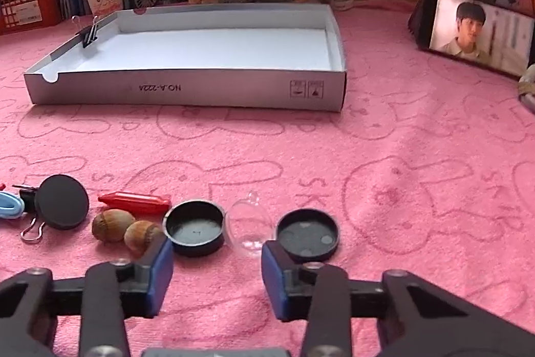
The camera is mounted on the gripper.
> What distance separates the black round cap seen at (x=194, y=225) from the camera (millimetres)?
205 mm.
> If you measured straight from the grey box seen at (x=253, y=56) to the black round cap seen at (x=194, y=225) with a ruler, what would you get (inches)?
Roughly 10.0 in in a straight line.
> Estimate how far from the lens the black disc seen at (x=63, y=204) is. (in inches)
That's 8.3 in.
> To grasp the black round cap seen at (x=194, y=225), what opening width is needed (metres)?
I'd estimate 0.032 m.
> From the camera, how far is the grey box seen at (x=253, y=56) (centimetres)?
Its depth is about 40.7 cm.
